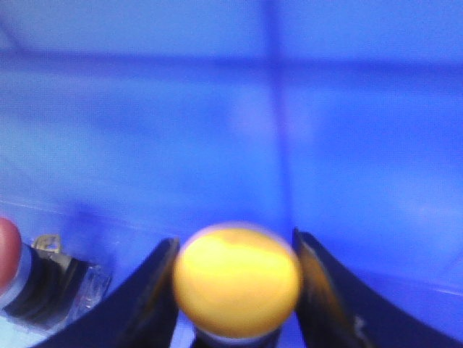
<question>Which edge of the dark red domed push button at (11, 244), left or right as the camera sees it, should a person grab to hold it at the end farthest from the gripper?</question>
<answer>Left</answer>
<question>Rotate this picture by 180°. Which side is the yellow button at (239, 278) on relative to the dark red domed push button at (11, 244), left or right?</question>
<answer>Left</answer>
